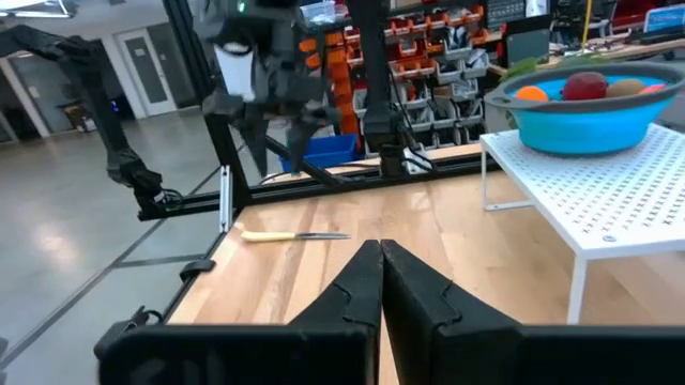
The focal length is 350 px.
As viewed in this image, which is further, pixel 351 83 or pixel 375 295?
pixel 351 83

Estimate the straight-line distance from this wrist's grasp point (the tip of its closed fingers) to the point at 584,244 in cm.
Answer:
25.9

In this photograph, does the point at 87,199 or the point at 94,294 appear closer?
the point at 94,294

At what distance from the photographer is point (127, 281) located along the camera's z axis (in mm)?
2144

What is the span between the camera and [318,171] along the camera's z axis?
0.772m

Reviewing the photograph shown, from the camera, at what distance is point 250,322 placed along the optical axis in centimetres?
48.1

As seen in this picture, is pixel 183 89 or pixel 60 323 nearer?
pixel 60 323

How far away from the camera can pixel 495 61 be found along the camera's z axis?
2176 mm

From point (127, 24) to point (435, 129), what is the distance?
4407 millimetres

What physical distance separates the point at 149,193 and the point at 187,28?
40.0cm

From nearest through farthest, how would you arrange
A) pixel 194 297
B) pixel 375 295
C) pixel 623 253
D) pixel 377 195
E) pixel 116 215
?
pixel 375 295 → pixel 623 253 → pixel 194 297 → pixel 377 195 → pixel 116 215

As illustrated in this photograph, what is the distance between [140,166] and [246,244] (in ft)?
1.217

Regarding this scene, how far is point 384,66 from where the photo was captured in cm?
67.2

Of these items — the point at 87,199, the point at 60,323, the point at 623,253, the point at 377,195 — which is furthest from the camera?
the point at 87,199

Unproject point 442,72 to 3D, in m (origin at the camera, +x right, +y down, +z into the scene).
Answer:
(0.614, -0.764, 2.144)

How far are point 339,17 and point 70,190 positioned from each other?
3.900 metres

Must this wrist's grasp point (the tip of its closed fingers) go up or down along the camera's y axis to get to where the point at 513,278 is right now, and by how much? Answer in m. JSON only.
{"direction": "down", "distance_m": 0.092}

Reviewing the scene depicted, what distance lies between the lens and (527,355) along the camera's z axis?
3.5 centimetres

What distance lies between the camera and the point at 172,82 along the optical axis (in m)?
4.747

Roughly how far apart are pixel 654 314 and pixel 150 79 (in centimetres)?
552.5

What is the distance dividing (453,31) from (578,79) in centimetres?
183.7

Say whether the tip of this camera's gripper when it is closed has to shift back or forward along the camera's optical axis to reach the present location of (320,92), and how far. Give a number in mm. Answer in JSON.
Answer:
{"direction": "forward", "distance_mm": 304}

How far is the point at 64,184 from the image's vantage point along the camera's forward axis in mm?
4323

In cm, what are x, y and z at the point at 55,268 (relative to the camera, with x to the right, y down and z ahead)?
(-209.9, 54.0, 247.6)

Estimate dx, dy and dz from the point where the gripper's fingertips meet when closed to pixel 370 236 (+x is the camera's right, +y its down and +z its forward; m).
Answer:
(0.036, 0.055, 0.496)

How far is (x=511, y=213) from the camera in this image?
1.918 ft

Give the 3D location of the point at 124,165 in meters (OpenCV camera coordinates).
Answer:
(-0.503, -0.068, 0.784)
